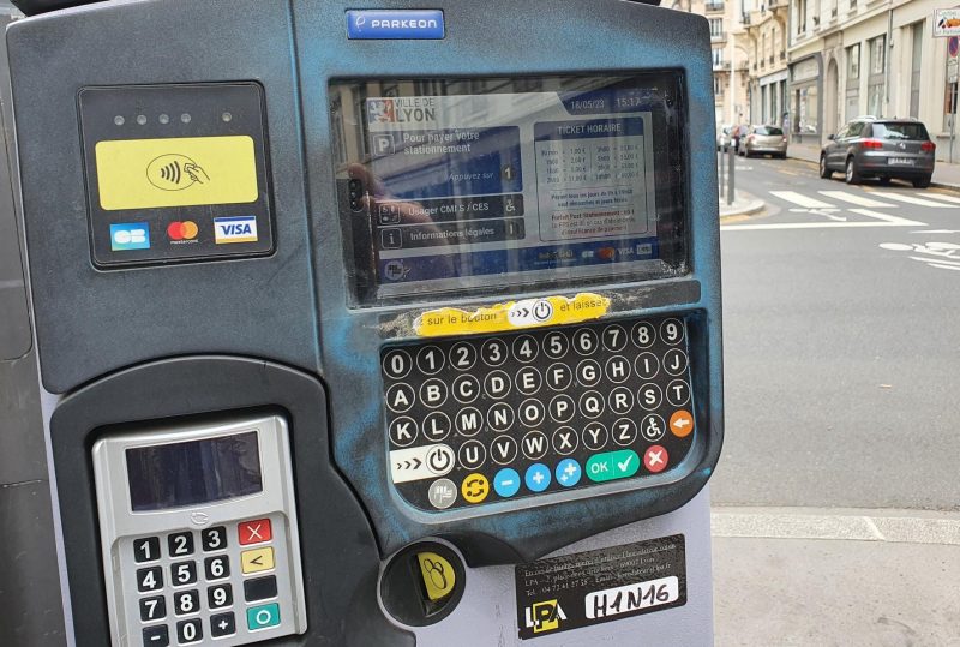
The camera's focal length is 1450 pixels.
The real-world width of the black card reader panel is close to 3.7 inches.
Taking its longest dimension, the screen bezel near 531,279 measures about 7.3 inches.
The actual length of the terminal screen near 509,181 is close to 7.1 inches.
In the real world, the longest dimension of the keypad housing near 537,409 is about 6.5 inches.
